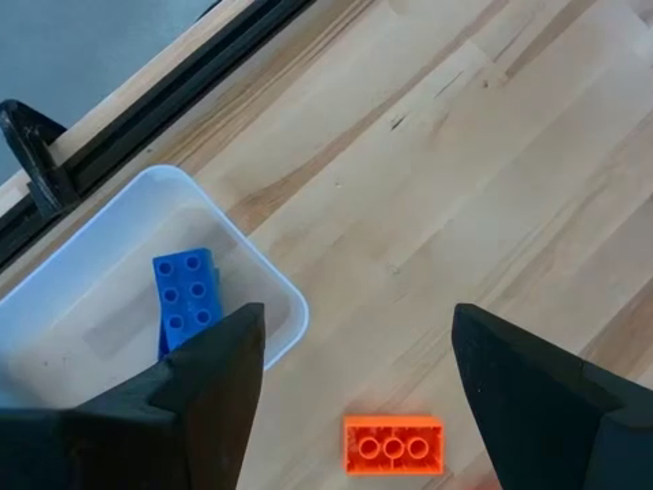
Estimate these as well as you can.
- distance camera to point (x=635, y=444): 5.4 cm
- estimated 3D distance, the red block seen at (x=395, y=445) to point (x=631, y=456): 25.6 cm
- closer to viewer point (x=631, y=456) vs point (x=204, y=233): point (x=631, y=456)
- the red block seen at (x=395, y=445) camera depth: 28.8 cm
